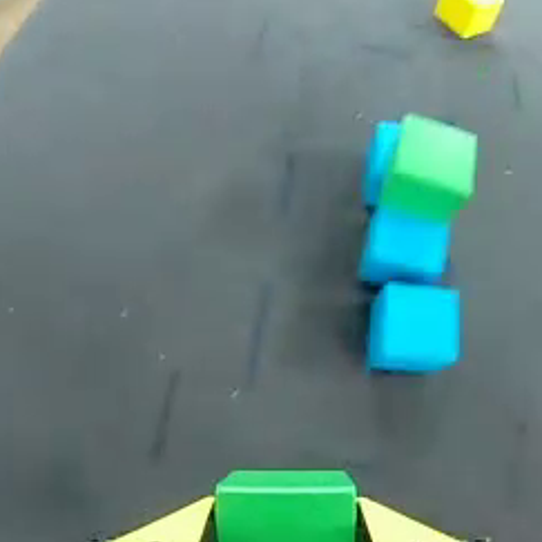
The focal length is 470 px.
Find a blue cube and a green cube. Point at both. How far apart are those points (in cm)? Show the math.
Blue cube: pixel (413, 337), depth ≈ 17.7 cm
Green cube: pixel (429, 181), depth ≈ 16.1 cm
Gap across the image ≈ 5.7 cm
Depth gap = 17.7 − 16.1 = 1.6 cm
Straight-line distance = √(gap across the image² + depth gap²) = √(5.7² + 1.6²) = 5.9 cm
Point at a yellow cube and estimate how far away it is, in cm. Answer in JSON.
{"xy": [469, 5], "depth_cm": 22.9}
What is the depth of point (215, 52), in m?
0.24
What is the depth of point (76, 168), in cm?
22.1
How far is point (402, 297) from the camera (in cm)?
18.1
